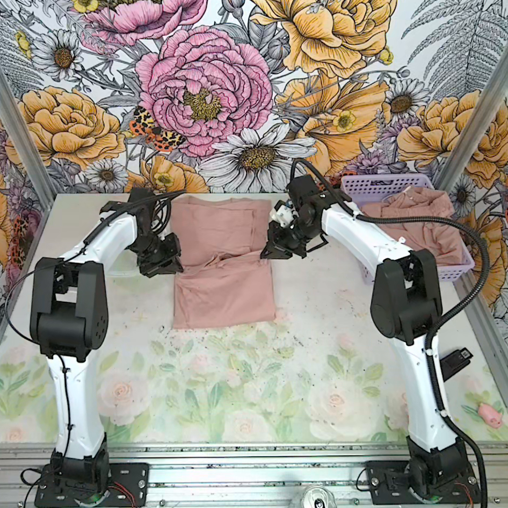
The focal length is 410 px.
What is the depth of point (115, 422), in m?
0.828
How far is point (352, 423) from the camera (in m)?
0.831
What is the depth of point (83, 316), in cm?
56.0
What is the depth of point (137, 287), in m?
1.042
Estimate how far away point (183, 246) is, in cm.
111.2
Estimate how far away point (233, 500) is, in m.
0.744
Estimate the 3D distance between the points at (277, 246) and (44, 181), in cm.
73.5
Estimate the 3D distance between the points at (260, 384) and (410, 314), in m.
0.382
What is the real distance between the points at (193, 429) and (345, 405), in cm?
31.6
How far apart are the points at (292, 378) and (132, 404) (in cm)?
34.5
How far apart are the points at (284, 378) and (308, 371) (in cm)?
5.4
